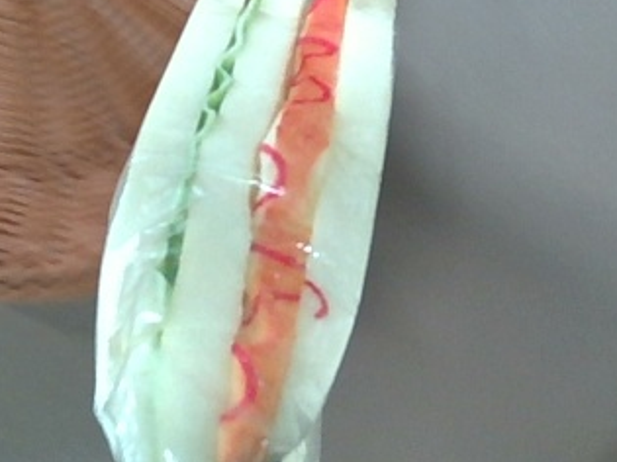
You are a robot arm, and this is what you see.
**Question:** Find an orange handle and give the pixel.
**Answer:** I'd need a view that shows the orange handle, and this one doesn't.

